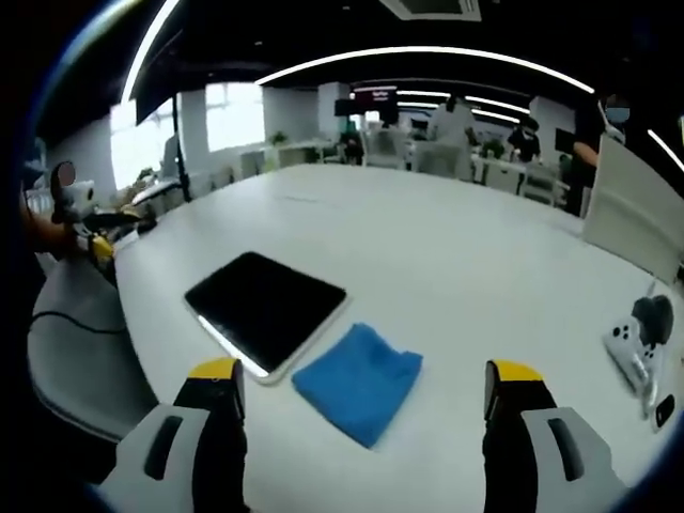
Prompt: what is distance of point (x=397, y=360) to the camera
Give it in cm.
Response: I'd estimate 20.2 cm.

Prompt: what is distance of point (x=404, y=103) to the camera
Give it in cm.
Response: I'd estimate 535.1 cm.

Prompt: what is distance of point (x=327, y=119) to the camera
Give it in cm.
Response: I'd estimate 575.5 cm.

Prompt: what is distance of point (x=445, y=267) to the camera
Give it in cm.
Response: I'd estimate 35.3 cm.

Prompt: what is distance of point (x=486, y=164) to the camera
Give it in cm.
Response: I'd estimate 227.2 cm.

